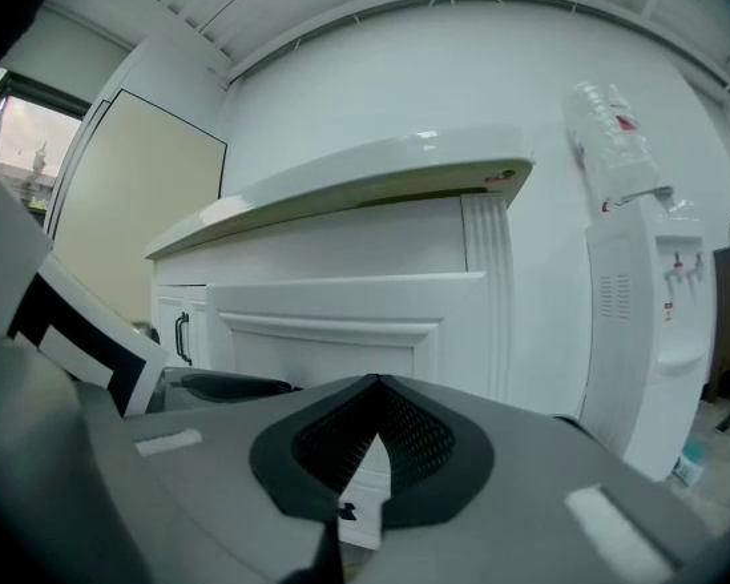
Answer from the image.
Prompt: Estimate depth: the spot at pixel (370, 266). I need it in cm.
Response: The picture puts the spot at pixel (370, 266) at a depth of 24.3 centimetres.

Prompt: The spot at pixel (355, 357) nearer to the lens than the spot at pixel (303, 101)?
Response: Yes.

Prompt: What's the straight distance from the spot at pixel (458, 371) over to the spot at pixel (303, 101) in cm?
Response: Between the spot at pixel (458, 371) and the spot at pixel (303, 101), the distance is 143.6 centimetres.

